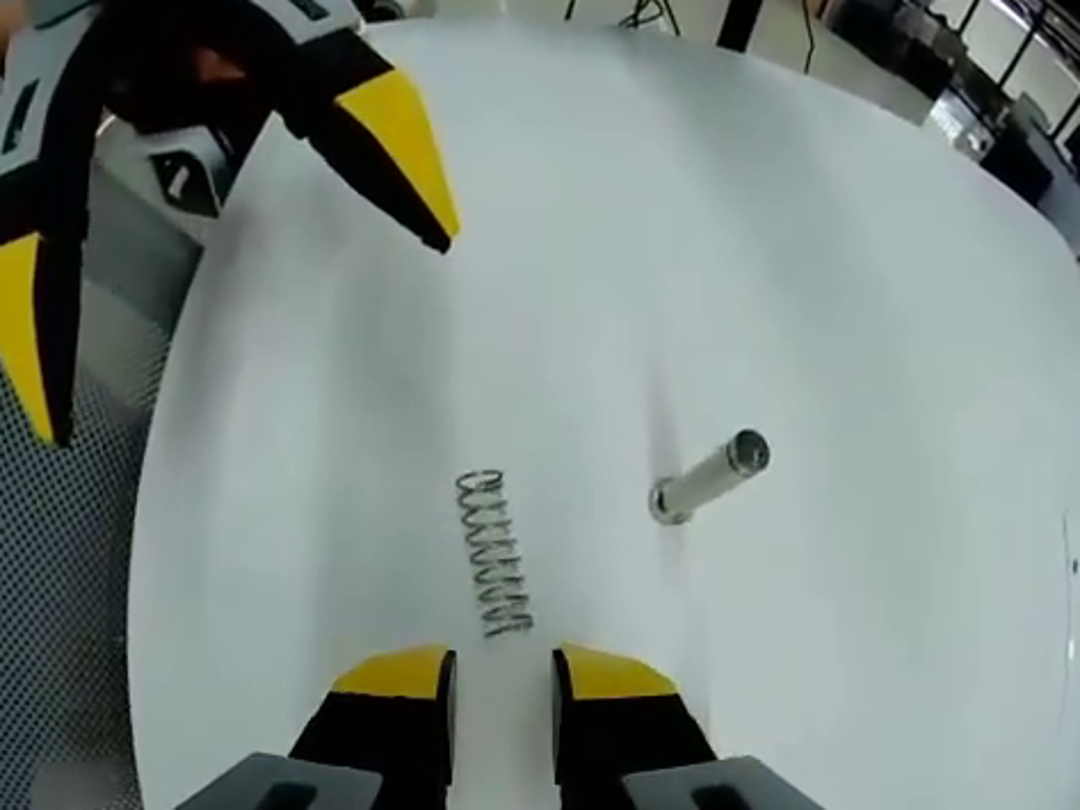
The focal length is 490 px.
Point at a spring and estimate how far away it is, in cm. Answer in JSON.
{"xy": [494, 551], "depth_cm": 15.3}
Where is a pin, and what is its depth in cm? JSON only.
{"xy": [713, 478], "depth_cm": 11.6}
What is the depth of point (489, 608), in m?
0.147
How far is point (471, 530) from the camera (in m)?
0.156
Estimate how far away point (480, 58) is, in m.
0.265
